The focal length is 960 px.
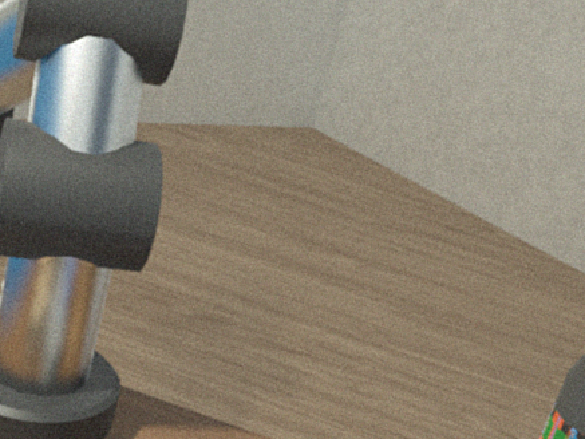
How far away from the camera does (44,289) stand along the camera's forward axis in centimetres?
58.2

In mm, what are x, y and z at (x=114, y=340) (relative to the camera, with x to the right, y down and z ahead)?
(-437, 298, 2364)

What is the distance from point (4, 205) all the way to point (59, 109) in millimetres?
66

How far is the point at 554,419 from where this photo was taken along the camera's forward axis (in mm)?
594

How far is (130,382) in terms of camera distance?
220.6 centimetres

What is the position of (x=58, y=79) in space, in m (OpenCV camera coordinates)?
(-0.137, -0.082, 0.568)

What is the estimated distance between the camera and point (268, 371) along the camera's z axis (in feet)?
7.94

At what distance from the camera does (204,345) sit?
245.7cm

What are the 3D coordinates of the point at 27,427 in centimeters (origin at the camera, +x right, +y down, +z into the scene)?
(-16.2, 12.7, 58.9)

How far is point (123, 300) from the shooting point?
257.7cm

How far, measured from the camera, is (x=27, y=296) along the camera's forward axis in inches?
23.07

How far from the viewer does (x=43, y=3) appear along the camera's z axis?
551mm

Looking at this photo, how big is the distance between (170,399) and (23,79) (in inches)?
63.88

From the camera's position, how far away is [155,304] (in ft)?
8.54
